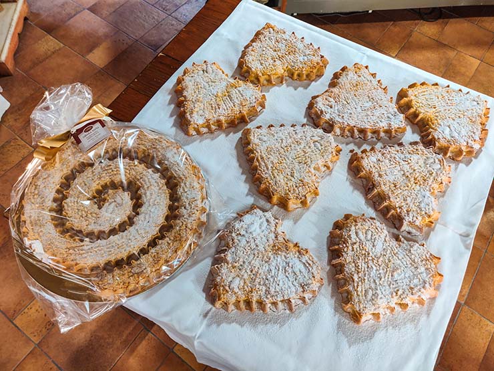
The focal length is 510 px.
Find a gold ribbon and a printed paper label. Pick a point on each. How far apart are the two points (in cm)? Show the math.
Gold ribbon: at (65, 137), depth ≈ 88.7 cm
Printed paper label: at (90, 134), depth ≈ 88.6 cm
Offset across the image ≈ 4.5 cm
Depth offset = 88.7 - 88.6 = 0.1 cm
Total distance = √(offset across the image² + depth offset²) = √(4.5² + 0.1²) = 4.5 cm
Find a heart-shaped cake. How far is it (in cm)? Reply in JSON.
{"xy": [262, 267], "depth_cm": 85.6}
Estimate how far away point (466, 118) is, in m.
1.009
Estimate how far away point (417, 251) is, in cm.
87.3
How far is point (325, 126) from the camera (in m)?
1.014
